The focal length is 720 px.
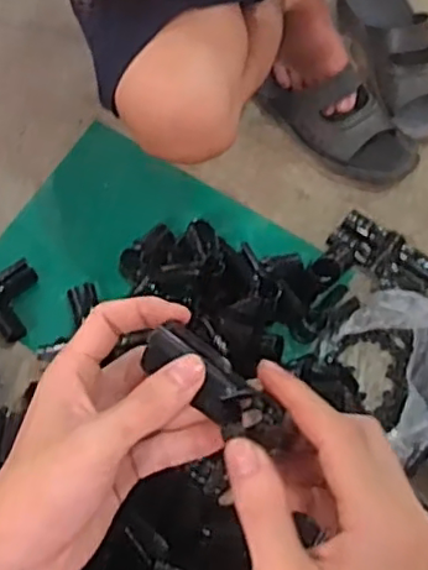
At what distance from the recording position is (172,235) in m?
0.92

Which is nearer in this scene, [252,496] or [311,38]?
[252,496]

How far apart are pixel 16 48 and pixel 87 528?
83.8 cm

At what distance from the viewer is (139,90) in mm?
642

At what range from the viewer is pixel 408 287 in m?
0.94

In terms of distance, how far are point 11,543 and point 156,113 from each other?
1.382ft

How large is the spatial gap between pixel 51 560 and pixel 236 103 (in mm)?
462

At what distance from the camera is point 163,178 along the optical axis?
0.96 meters

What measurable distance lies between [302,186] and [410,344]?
0.24m

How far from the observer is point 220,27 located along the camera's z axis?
0.65 meters

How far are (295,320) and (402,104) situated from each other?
1.161 feet

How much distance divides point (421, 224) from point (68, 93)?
1.670ft

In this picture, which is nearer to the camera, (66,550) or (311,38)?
(66,550)

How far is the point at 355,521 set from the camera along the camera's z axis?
0.33 meters

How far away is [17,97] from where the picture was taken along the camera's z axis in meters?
1.00

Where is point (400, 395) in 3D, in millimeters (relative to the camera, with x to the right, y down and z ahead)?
(212, 125, 911)

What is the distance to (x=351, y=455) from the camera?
1.098 feet

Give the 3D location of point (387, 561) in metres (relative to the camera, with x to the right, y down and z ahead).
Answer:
(0.068, 0.111, 0.320)

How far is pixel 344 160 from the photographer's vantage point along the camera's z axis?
991 mm

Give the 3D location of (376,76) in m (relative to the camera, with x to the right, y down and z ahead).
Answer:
(0.226, -0.297, 1.045)
